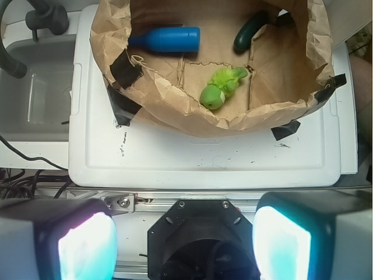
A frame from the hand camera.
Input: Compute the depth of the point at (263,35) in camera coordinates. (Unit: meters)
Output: 0.277 m
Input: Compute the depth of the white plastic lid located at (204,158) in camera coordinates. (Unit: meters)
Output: 0.284 m
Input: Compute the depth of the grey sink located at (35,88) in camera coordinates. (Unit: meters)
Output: 0.320 m
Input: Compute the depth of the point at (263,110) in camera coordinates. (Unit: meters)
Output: 0.156 m
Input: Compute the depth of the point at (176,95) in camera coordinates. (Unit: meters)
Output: 0.159 m
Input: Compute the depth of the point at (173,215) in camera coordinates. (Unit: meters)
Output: 0.256 m
